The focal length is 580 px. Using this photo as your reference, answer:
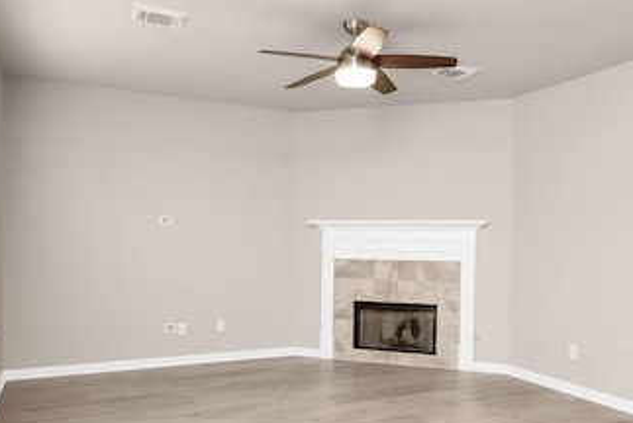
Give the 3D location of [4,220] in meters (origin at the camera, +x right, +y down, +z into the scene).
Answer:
(-2.70, 0.10, 5.20)

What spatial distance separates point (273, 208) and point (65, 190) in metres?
2.00

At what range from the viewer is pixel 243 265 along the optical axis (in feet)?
19.9

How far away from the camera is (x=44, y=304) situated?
5.27m

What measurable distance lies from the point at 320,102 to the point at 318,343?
2.54 meters

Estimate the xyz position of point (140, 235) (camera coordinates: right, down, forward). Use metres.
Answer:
(-1.68, 0.26, 5.66)

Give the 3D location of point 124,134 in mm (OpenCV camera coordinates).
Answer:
(-1793, -706, 5625)

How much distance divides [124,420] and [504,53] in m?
3.82

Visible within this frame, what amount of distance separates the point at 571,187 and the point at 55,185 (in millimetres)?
4573

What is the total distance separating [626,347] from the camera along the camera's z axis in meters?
4.27

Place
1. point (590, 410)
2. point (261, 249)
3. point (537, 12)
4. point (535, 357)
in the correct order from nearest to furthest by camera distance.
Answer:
point (537, 12), point (590, 410), point (535, 357), point (261, 249)

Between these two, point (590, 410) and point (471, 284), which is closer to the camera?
point (590, 410)

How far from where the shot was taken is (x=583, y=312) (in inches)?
185

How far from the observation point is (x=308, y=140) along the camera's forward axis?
6.29 metres

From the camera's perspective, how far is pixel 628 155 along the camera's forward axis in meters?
4.37

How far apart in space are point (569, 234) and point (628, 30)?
5.89 feet

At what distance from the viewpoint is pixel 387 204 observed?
19.7 feet

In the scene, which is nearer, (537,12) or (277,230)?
(537,12)

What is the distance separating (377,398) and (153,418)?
174 cm

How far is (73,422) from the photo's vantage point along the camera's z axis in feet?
13.1

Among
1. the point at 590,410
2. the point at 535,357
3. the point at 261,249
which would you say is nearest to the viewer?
the point at 590,410

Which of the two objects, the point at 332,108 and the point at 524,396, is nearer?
the point at 524,396

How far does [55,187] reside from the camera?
537cm
